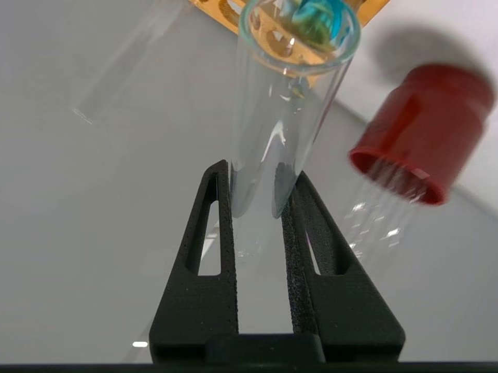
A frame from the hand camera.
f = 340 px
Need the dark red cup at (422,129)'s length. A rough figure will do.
11cm
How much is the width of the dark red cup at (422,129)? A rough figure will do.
7cm
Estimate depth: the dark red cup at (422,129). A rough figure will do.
24cm
